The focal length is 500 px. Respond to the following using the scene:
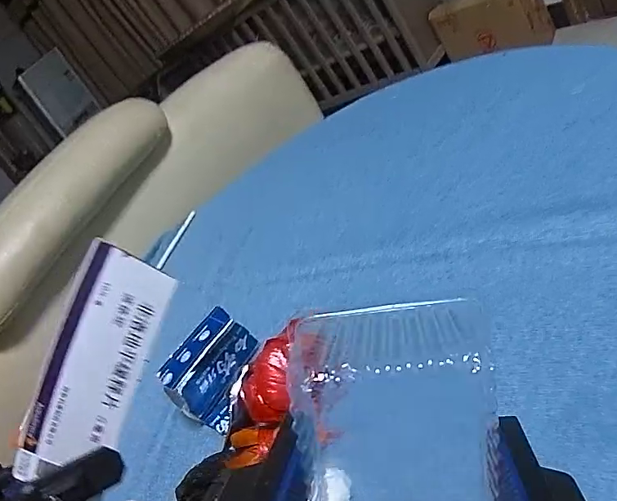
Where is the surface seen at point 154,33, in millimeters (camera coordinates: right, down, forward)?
(-1143, -1533, 3226)

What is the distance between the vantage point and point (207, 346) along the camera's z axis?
380mm

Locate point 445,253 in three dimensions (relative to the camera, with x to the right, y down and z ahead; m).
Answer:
(0.104, 0.002, 0.372)

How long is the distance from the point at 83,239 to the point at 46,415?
1.999 feet

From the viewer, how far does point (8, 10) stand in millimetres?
3523

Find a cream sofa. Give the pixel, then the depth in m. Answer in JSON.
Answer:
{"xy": [61, 240], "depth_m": 0.690}

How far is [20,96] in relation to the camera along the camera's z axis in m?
3.557

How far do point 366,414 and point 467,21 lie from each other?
2.226 metres

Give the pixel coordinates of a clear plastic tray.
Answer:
(404, 453)

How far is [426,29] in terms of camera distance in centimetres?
205.6

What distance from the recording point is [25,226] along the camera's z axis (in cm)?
64.9

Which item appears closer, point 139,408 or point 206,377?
point 206,377

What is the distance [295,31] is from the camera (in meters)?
2.158

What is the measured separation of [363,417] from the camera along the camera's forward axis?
0.328ft

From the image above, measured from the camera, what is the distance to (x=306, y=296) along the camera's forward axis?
0.441 metres

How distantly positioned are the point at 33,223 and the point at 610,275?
708mm

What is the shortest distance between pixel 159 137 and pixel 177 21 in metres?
2.701

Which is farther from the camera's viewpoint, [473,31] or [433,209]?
[473,31]

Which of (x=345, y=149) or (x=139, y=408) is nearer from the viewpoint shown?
(x=139, y=408)
